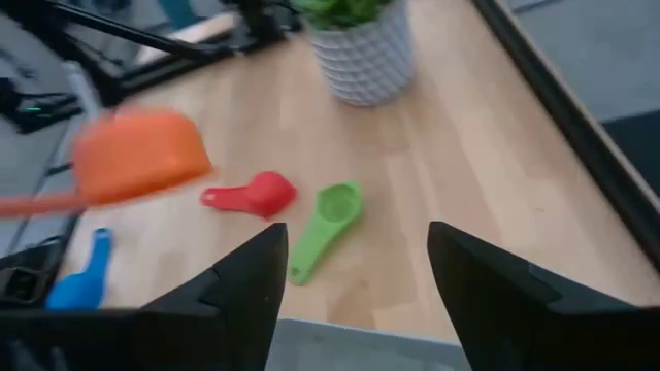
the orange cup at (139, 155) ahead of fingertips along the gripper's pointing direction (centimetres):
8.0
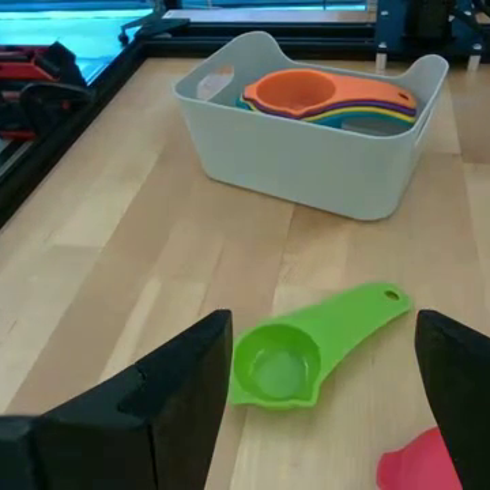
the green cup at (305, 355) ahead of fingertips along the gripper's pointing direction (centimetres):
12.1
